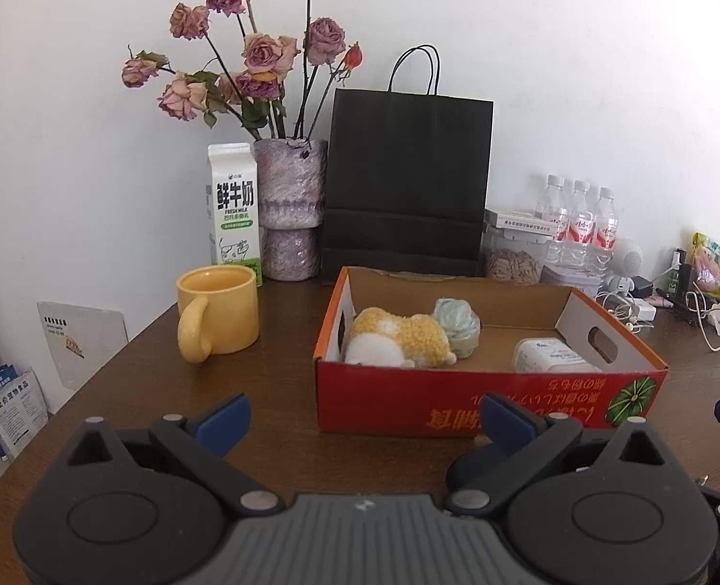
Operator: How distant is the spot at column 573, row 407 from the spot at column 424, row 512?
Options: 3 inches | 11 inches | 6 inches
Robot: 11 inches
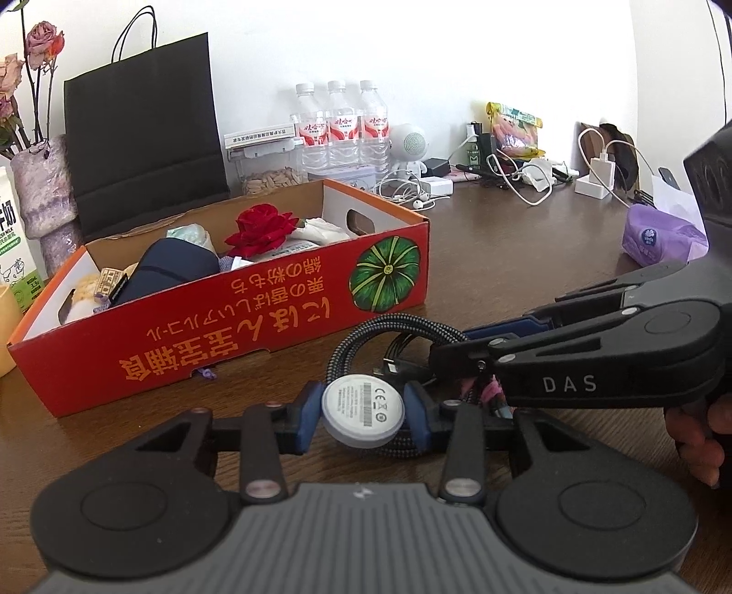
Operator: How distant is the spot at column 508, row 272 from the spot at column 279, row 137?
Options: 8 inches | 22 inches | 13 inches | 5 inches
Robot: 13 inches
